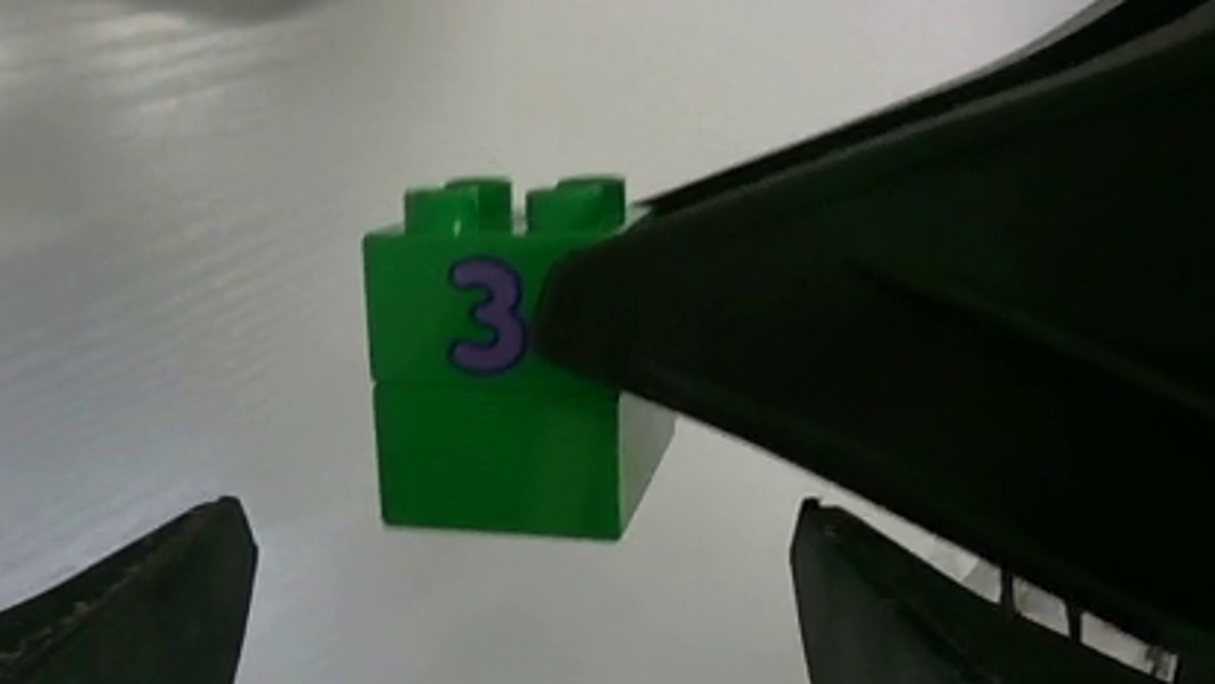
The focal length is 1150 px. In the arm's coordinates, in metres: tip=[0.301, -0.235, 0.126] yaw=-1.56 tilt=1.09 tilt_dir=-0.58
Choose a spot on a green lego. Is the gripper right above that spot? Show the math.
Green lego: pixel (503, 444)
Where the gripper would land: (516, 532)
Gap right in the image ≈ -0.003 m
Gap up in the image ≈ 0.011 m
Image right, in the arm's axes = (cos(yaw), sin(yaw)) = (cos(-1.56), sin(-1.56)) = (0.011, -1.000)
Image up, in the arm's axes = (-sin(yaw), cos(yaw)) = (1.000, 0.011)
Move = gap right × image right + gap up × image up = -0.003 × (0.011, -1.000) + 0.011 × (1.000, 0.011) = (0.011, 0.003) m
New position = tip + move = (0.301, -0.235) + (0.011, 0.003) = (0.312, -0.232) m
Length of the move = √(0.011² + 0.003²) = 0.011 m
Lined up (within 0.02 m)? 0.011 < 0.02, so yes
